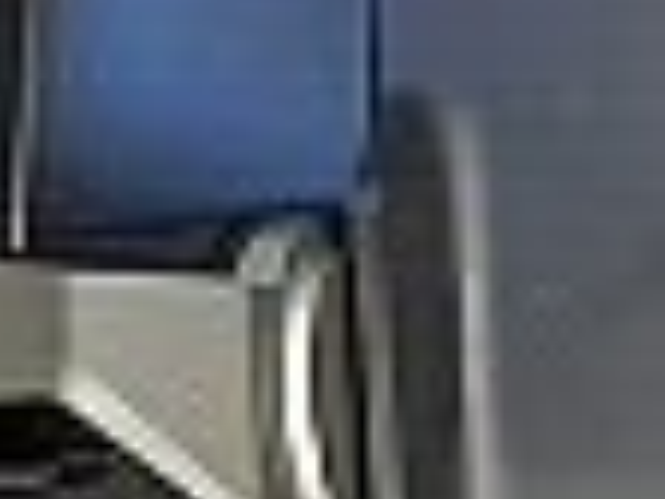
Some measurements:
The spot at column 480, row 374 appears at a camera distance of 37 centimeters.
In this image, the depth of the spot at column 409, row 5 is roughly 41 centimeters.
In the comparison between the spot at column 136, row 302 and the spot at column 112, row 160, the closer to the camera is the spot at column 136, row 302.
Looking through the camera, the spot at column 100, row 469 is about 27 centimeters away.
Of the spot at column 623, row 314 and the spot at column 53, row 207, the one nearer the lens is the spot at column 623, row 314.
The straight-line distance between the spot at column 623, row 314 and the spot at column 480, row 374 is 5 centimeters.
